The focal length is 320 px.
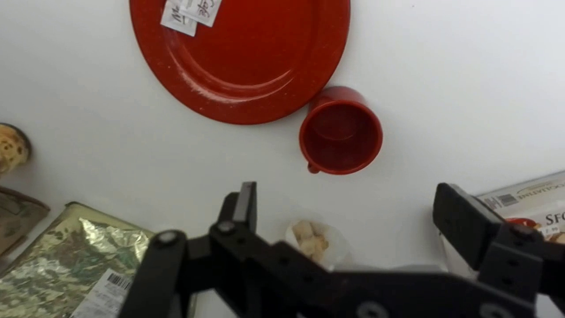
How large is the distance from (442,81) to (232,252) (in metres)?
0.387

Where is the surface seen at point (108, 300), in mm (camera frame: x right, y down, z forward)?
(-270, 216, 499)

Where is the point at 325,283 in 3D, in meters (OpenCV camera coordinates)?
(0.011, 0.031, 0.083)

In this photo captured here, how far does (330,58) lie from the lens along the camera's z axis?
0.389m

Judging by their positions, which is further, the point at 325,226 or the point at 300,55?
the point at 325,226

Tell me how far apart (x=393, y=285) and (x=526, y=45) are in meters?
0.409

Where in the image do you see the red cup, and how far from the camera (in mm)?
(340, 132), 443 mm

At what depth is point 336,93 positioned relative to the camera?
1.267 ft

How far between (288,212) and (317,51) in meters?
0.255

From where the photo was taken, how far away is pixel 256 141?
1.540ft

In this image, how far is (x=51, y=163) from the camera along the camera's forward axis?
1.756 feet

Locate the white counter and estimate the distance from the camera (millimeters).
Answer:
(442, 66), 392 millimeters

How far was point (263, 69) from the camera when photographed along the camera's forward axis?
1.370 feet

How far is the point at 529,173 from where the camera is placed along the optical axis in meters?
0.442

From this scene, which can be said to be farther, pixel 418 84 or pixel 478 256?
pixel 418 84

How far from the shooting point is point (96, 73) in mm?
451

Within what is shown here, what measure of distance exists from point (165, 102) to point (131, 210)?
0.724 ft

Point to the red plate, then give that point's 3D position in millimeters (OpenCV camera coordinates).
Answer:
[255, 49], at (-35, -139, 407)

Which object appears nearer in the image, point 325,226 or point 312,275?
point 312,275

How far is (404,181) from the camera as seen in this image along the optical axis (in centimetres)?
47.1
